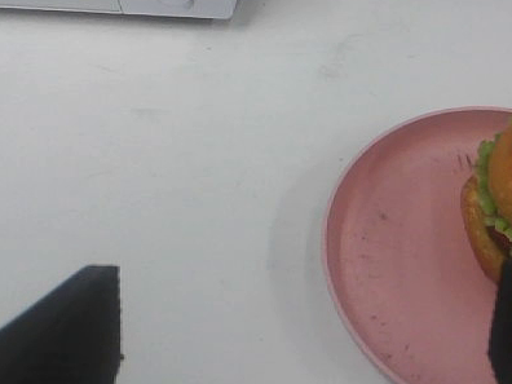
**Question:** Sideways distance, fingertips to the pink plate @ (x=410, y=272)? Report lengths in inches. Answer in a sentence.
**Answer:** The lateral shift required before the jaws line up with the pink plate @ (x=410, y=272) is 2.6 in right.

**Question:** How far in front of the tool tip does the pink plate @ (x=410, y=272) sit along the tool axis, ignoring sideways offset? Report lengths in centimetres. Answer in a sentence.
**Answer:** The axial distance from the jaws to the pink plate @ (x=410, y=272) is 22.9 cm.

